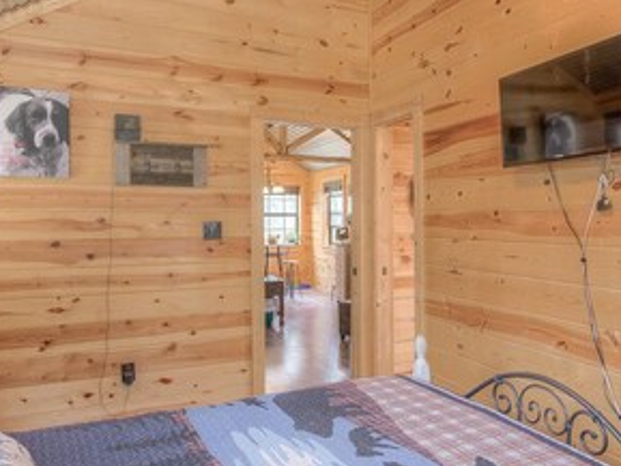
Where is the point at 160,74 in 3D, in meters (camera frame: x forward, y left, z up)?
(3.76, 0.96, 1.05)

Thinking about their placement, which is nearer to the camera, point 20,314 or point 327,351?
point 20,314

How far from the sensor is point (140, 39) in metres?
3.71

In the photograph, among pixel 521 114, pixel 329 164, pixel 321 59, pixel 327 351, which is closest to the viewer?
pixel 521 114

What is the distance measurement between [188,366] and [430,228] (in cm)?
186

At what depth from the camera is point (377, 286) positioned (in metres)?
4.28

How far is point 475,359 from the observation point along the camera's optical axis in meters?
3.21

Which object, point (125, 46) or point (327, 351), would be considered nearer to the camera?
point (125, 46)

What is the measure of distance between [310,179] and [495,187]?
871cm

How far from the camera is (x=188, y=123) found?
3834 millimetres

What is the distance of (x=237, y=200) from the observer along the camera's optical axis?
13.0 ft

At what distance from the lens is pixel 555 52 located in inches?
102

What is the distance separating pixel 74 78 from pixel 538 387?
322 centimetres

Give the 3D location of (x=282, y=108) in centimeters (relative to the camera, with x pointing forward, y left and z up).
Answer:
(403, 18, 90)

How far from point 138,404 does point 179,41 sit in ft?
7.83

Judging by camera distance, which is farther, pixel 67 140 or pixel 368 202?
pixel 368 202

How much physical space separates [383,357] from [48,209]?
2509mm

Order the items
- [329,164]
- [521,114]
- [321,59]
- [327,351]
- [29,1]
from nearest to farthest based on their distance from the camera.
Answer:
[521,114], [29,1], [321,59], [327,351], [329,164]

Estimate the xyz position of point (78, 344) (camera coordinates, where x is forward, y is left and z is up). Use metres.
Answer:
(3.66, 1.42, -0.68)

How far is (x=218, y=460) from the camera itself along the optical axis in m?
1.72

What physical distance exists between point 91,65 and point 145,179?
30.3 inches

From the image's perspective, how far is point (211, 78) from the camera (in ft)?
12.7

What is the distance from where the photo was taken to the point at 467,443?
1.76 meters
